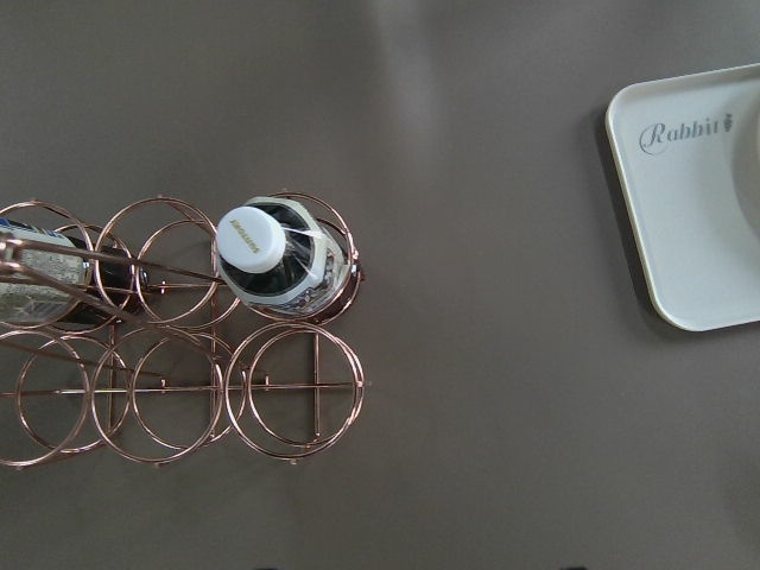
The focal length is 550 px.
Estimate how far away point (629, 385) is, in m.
0.456
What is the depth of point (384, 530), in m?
0.444
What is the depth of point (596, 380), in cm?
45.7
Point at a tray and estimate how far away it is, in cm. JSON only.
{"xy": [682, 133], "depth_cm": 48.7}
